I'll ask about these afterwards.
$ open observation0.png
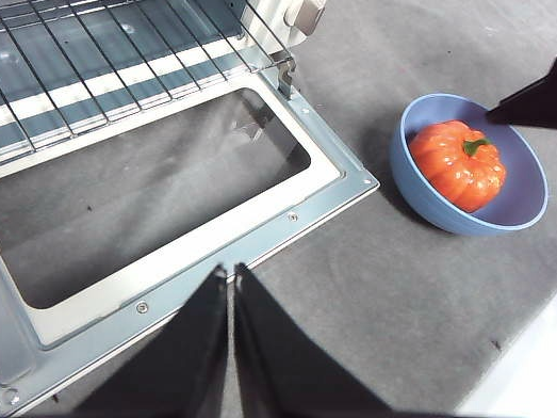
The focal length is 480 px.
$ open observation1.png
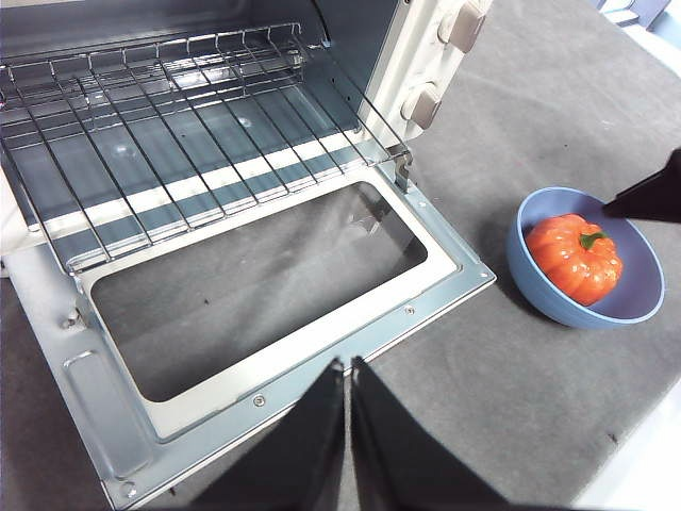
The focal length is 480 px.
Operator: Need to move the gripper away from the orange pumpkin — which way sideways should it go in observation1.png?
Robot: Left
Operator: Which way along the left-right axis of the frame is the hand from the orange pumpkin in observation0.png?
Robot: Left
